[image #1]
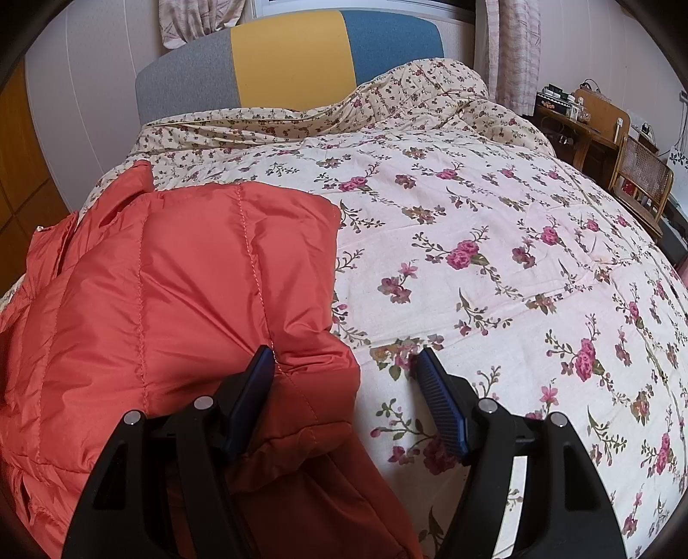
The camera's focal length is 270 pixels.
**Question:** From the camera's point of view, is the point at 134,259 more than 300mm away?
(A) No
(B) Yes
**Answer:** A

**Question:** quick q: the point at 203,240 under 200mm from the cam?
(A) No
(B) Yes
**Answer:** B

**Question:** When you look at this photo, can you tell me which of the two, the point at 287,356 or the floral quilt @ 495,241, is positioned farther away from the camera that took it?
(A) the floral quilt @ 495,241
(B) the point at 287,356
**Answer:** A

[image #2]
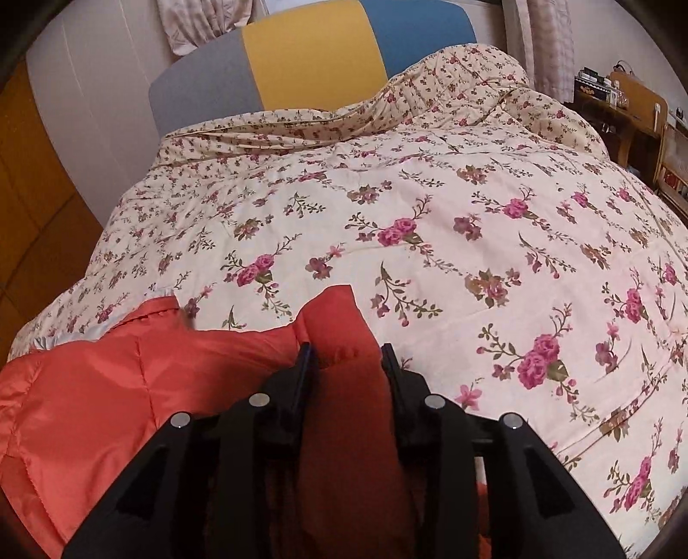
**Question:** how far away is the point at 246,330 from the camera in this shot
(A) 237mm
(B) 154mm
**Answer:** B

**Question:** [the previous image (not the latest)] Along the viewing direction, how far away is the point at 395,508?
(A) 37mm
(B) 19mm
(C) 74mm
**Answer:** C

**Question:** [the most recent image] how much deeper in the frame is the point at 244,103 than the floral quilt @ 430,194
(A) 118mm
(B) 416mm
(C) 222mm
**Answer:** B

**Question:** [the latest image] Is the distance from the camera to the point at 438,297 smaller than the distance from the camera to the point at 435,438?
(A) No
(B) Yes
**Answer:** A

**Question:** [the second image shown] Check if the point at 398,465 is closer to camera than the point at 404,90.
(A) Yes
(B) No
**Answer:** A

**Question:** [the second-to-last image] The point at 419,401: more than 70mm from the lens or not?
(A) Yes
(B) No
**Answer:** A

